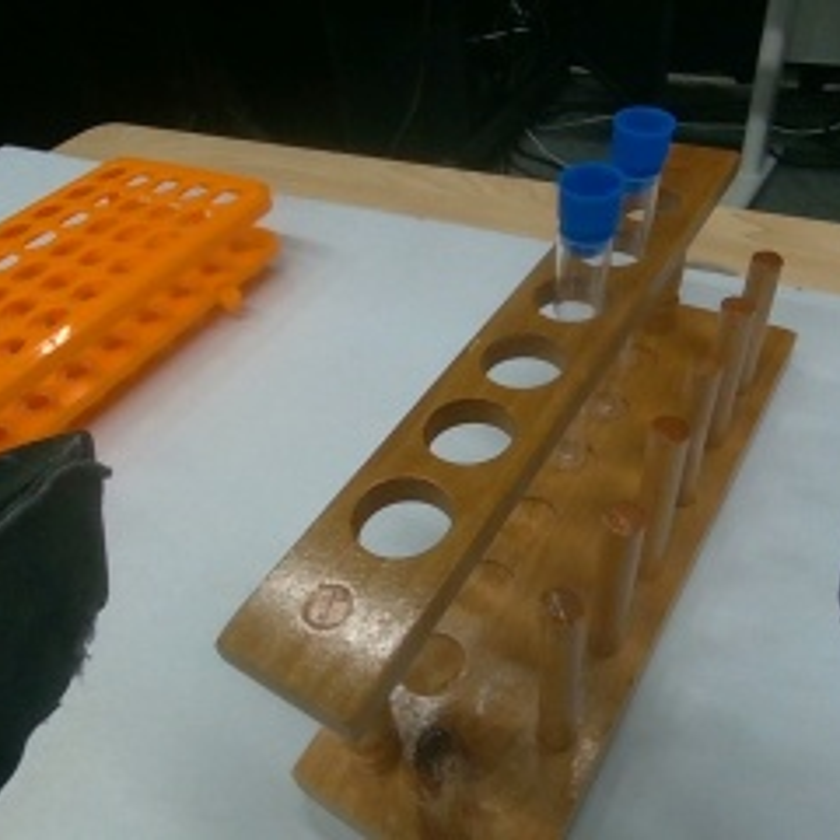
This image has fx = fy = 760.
the blue cap at (589,180) estimated length: 2 centimetres
true distance the wooden tube rack at (484,614) to the blue cap at (589,180): 13 centimetres
the wooden tube rack at (484,614) observed depth: 23 centimetres
